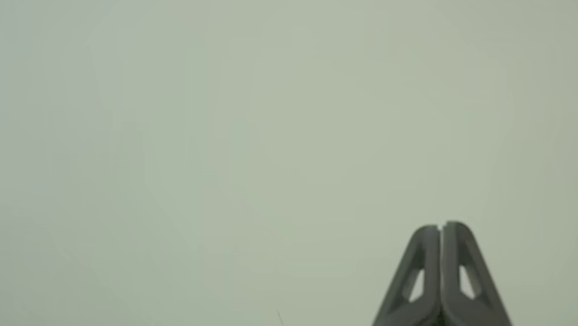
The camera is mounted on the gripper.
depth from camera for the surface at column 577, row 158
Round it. About 26 in
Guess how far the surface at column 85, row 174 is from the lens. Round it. About 35 in
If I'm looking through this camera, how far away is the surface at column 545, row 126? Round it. About 26 in
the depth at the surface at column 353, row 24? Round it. About 27 in
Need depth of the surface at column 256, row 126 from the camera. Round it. About 31 in
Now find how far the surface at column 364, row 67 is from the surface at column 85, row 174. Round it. About 19 in
